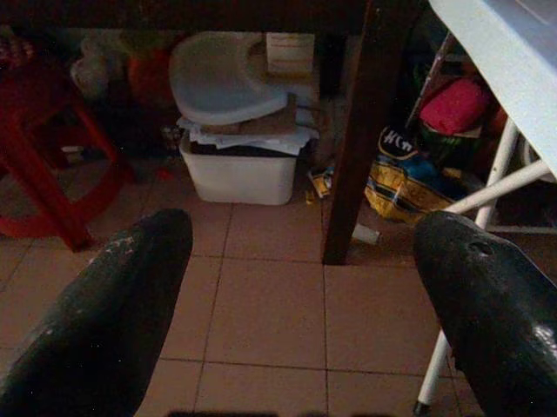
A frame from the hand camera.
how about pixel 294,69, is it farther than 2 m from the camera no
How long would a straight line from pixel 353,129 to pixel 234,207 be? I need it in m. 0.562
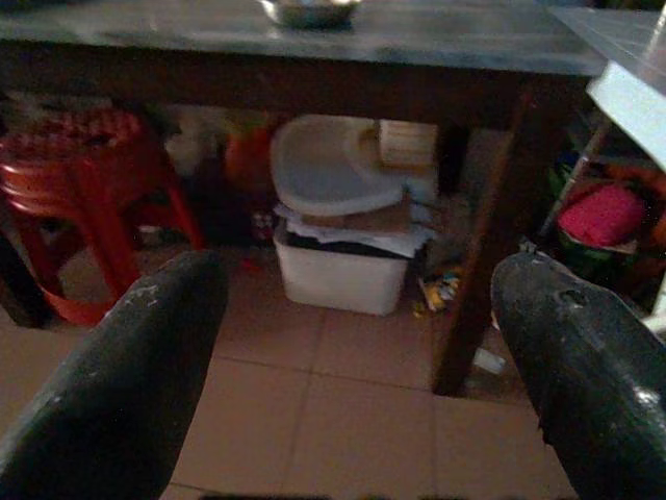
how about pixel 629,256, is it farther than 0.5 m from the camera yes
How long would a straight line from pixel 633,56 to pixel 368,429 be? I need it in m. 0.741
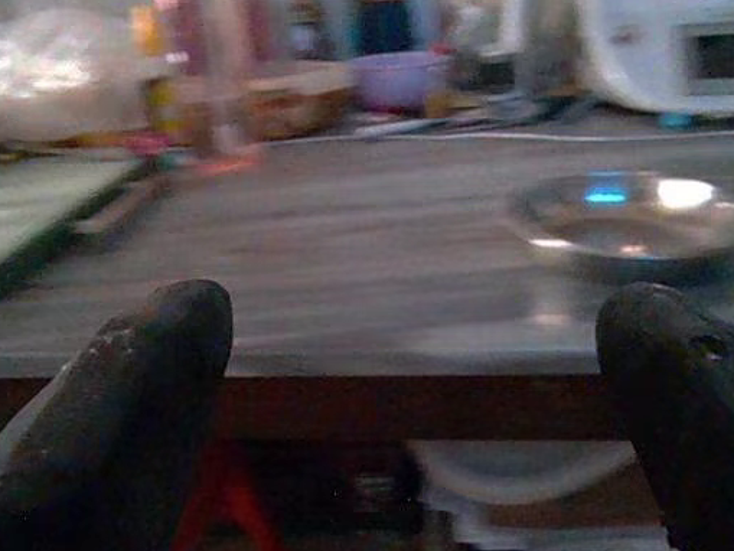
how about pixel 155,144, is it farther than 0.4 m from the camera yes
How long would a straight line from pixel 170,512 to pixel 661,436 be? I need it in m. 0.066
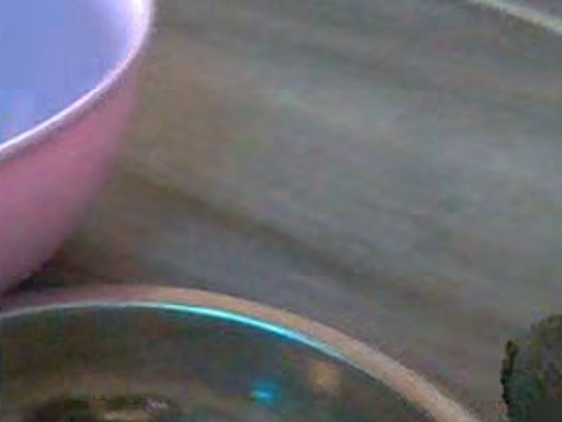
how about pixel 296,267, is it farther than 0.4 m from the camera no
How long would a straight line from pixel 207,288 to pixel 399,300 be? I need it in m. 0.045
